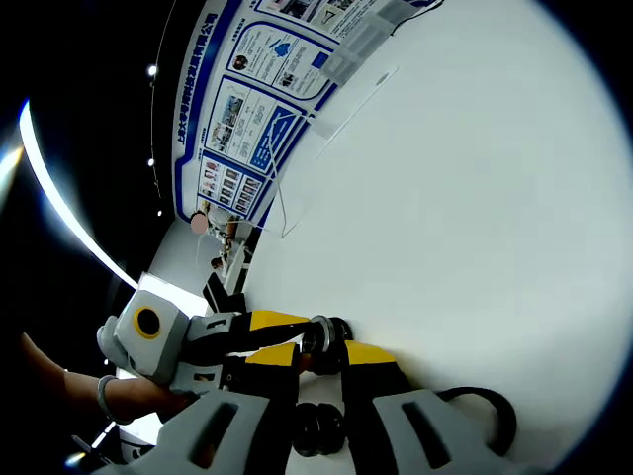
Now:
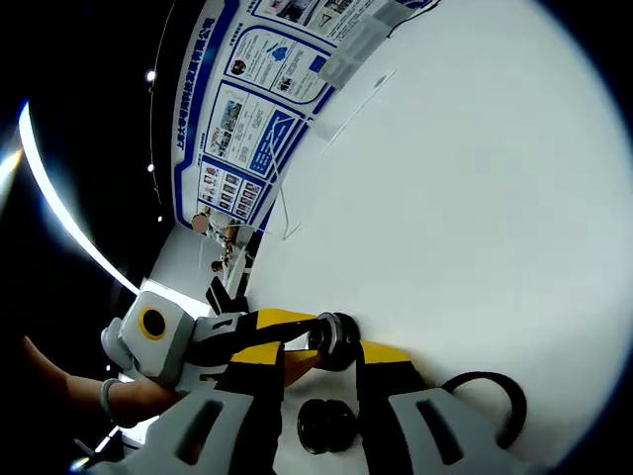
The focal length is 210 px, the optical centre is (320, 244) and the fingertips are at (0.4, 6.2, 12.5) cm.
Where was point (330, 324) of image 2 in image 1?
[323, 327]
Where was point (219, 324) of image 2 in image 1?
[213, 323]
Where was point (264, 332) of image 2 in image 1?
[257, 333]
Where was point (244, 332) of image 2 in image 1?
[238, 333]
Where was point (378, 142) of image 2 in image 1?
[378, 143]
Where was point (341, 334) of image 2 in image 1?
[334, 338]
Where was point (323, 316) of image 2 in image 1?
[317, 319]
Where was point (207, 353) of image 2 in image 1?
[201, 353]
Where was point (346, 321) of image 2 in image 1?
[339, 324]
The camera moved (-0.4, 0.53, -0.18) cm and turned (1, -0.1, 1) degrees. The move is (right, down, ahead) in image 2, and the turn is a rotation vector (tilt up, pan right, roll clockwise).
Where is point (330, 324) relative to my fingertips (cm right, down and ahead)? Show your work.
In image 1: (323, 327)
Lens distortion: small
Corrected for the turn = (323, 327) rotated by (-1, 0.1, -1) degrees = (325, 331)
Parallax in y = 331 - 324 = 7 px, too small to triangulate
Depth by eye: about 13.2 cm
Right of the camera: about 0.7 cm
Down from the camera: about 5.3 cm
Offset = (right, down, depth) - fingertips = (0.7, 5.3, 13.2) - (0.4, 6.2, 12.5) = (0.3, -0.9, 0.7) cm
Between the fingers? maybe
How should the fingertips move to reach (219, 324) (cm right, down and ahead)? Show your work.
In image 1: (213, 323)
Lens distortion: too large to triangulate
Depth by eye: about 16.3 cm
Right of the camera: about -9.1 cm
Down from the camera: about 7.1 cm
Offset = (right, down, depth) - fingertips = (-9.1, 7.1, 16.3) - (0.4, 6.2, 12.5) = (-9.5, 0.9, 3.8) cm
Between the fingers? no
